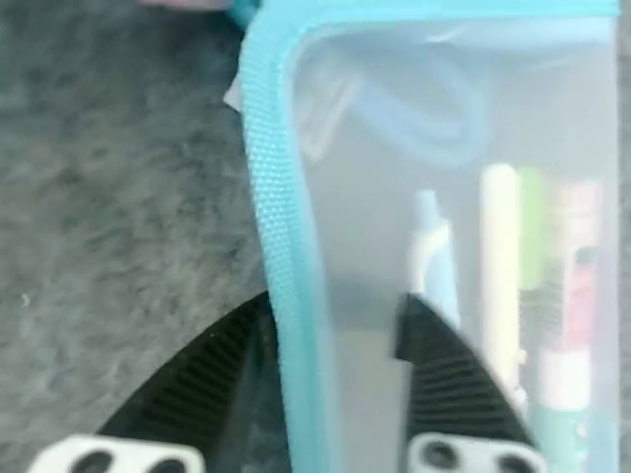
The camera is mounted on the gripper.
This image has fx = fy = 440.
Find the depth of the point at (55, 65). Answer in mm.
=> 97 millimeters.
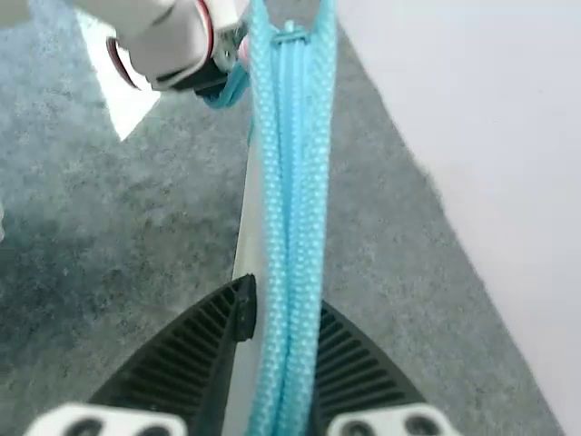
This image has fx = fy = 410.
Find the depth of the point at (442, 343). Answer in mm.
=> 479 millimeters.
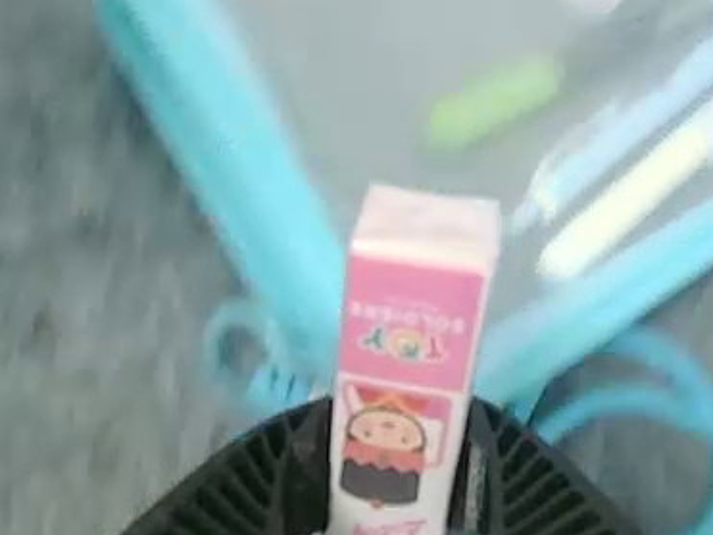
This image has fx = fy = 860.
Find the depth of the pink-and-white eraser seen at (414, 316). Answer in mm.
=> 104 millimeters.
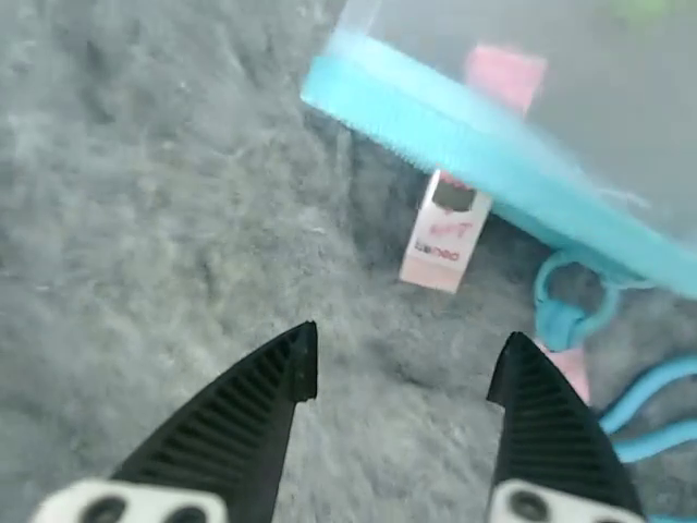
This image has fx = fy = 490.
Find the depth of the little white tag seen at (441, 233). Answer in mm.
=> 135 millimeters.
